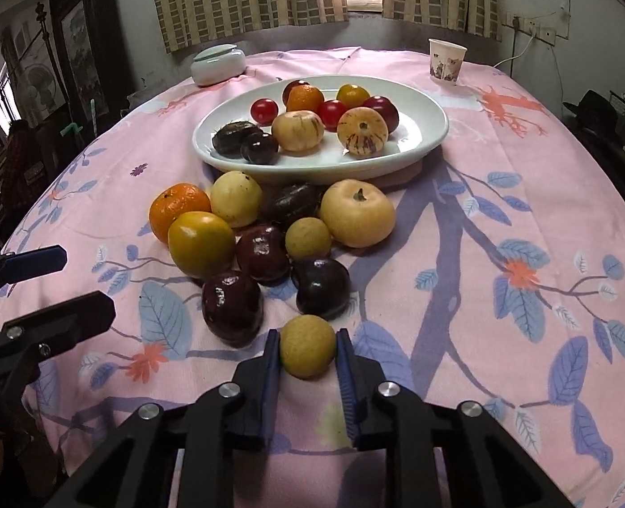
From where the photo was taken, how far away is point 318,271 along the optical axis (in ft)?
0.44

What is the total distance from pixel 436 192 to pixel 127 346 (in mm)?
242

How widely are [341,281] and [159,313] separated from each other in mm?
111

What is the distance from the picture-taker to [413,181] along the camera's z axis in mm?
208

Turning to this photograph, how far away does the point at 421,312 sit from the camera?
0.14m

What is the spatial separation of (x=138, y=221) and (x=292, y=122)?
162mm

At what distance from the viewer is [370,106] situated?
22.6 cm

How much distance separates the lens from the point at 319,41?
3.158 ft

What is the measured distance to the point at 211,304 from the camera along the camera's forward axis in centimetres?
11.9

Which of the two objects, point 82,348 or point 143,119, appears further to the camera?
point 143,119

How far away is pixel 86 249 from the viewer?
201 mm

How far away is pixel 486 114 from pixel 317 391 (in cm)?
39.3

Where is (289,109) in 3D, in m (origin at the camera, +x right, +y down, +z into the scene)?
(-0.023, -0.149, 0.256)

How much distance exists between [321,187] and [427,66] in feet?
1.78

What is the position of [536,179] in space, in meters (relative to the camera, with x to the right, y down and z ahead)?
(0.217, -0.076, 0.195)

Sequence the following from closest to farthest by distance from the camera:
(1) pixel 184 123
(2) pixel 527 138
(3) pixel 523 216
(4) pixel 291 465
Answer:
1. (4) pixel 291 465
2. (3) pixel 523 216
3. (2) pixel 527 138
4. (1) pixel 184 123

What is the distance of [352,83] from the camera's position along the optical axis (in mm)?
318

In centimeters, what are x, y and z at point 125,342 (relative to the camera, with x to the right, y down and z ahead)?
(-11.4, 5.2, 13.3)

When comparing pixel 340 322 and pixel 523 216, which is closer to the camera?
pixel 340 322

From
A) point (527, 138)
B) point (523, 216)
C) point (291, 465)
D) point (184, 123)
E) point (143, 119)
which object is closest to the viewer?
point (291, 465)

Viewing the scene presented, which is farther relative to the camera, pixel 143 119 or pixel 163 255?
pixel 143 119

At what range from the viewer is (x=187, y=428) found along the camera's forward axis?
0.198 feet

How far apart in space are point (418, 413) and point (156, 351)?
135 mm
